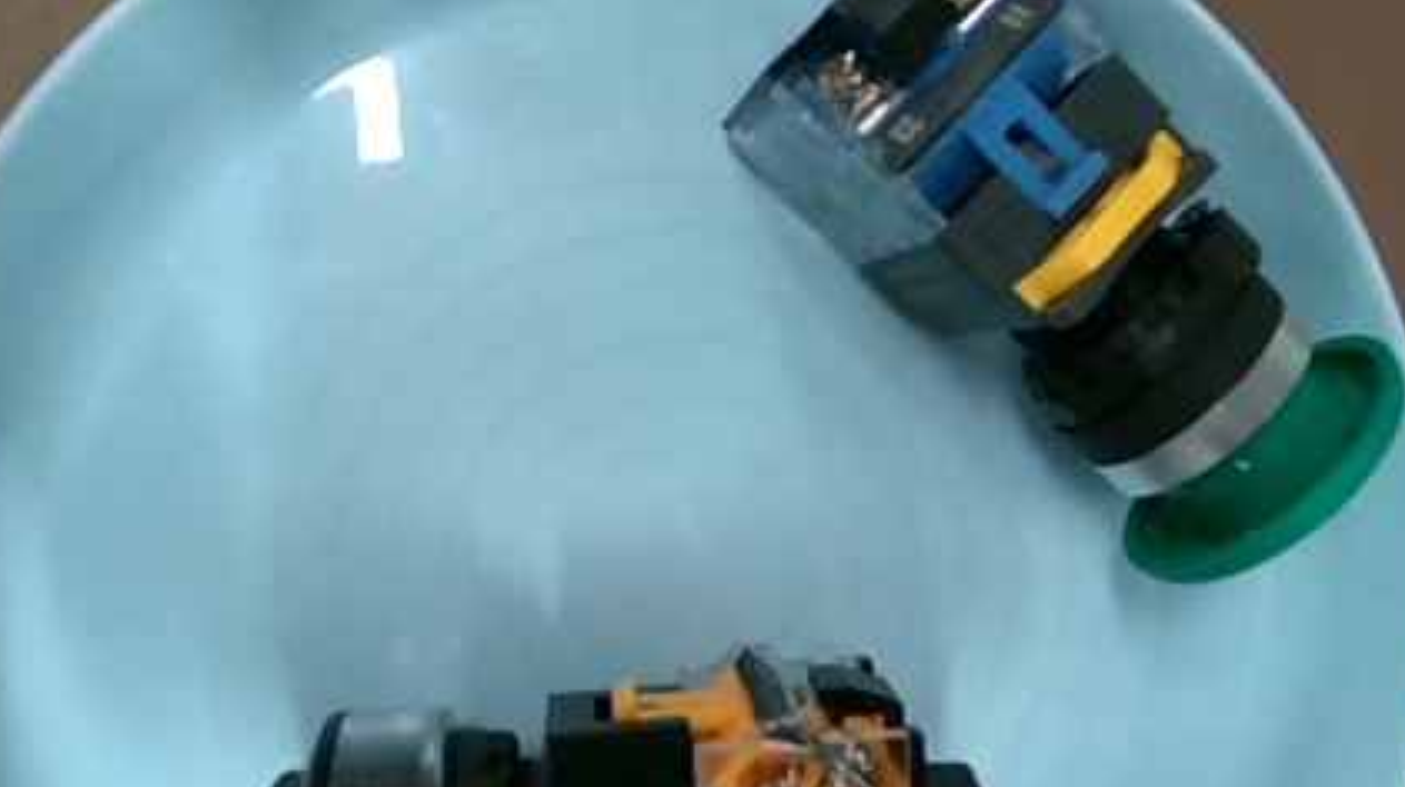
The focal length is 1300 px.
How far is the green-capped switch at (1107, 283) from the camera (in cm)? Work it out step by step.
Physical size ≈ 8.0 cm
Edges: (832, 0), (1334, 516)
Size in the image = √((1334 − 832)² + (516 − 0)²) = 720 px
Distance from the camera = focal length × physical size ÷ size in the image = 1300 × 8.0 ÷ 720 = 14.4 cm
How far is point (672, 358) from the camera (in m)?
0.17
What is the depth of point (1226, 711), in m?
0.17
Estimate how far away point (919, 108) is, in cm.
13.8
